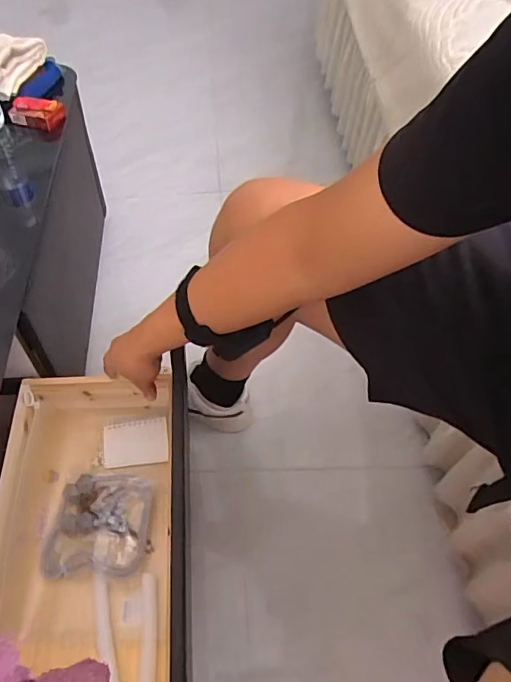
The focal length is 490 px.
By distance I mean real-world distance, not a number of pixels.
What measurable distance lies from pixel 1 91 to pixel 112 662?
2.974 ft

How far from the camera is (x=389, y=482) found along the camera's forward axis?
90.0cm

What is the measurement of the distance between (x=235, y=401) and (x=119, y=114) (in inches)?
41.85

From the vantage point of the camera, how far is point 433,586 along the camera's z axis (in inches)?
31.57

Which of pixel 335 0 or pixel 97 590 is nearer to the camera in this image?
pixel 97 590

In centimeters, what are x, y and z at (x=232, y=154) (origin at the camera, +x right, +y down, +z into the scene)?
(-7.8, -51.6, 139.7)

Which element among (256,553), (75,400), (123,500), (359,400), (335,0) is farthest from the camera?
(335,0)

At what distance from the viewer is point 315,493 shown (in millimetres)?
883

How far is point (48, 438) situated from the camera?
714mm

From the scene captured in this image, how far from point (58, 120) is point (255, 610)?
0.887m

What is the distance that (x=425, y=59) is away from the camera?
3.033ft

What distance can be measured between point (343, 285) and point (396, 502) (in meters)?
0.588

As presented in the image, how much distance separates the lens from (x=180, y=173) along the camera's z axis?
4.365 feet

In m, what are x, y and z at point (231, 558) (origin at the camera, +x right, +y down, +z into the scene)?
(-0.047, 0.373, 0.827)

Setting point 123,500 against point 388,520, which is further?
point 388,520

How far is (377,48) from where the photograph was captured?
112.9cm

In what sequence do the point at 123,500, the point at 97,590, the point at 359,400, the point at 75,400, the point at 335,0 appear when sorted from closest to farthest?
the point at 97,590 < the point at 123,500 < the point at 75,400 < the point at 359,400 < the point at 335,0

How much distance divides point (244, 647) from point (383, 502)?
333 mm

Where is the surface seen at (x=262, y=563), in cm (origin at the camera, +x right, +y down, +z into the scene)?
(0.6, 38.0, 83.0)

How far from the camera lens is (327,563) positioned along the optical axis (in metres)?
0.836

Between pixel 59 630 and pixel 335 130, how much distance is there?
1302mm

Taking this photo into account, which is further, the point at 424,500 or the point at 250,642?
the point at 424,500

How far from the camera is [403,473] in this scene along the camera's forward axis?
35.71 inches
